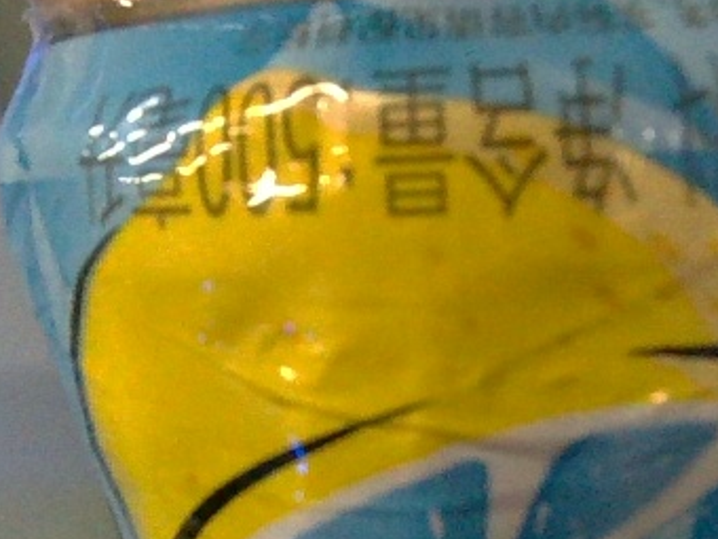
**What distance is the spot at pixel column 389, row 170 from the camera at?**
3 inches.

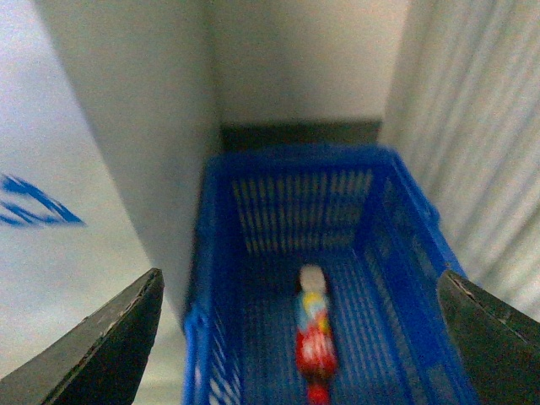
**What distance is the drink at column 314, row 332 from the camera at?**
23 inches.

